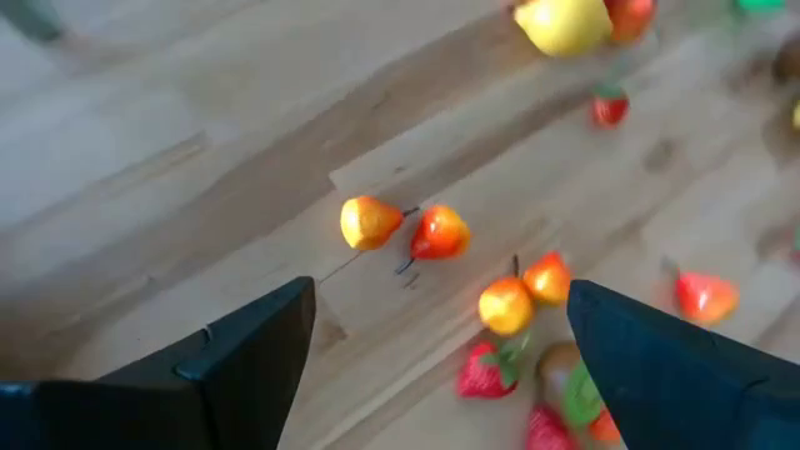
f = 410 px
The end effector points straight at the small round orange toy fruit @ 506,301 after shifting 5 cm to the right and 6 cm down.
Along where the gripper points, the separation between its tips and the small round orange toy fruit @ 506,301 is 11 cm.
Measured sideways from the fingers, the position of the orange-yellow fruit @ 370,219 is 3 cm to the left.
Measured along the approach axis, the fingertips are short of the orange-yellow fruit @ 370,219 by 11 cm.
